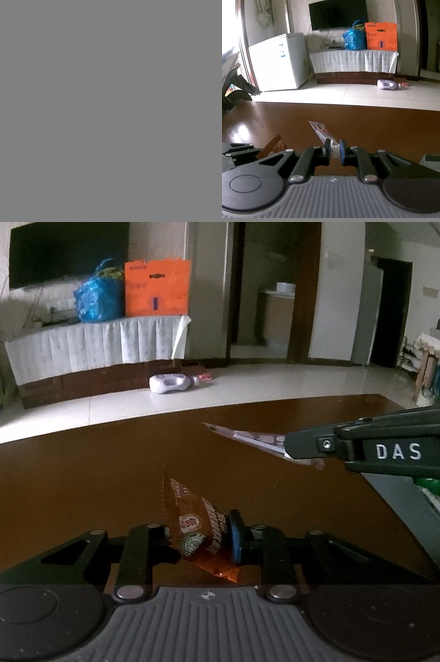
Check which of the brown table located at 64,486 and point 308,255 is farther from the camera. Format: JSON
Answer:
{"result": "point 308,255"}
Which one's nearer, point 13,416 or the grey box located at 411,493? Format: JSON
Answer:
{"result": "grey box located at 411,493"}
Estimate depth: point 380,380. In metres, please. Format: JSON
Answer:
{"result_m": 2.80}
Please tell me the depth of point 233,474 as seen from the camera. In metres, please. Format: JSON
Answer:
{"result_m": 0.28}
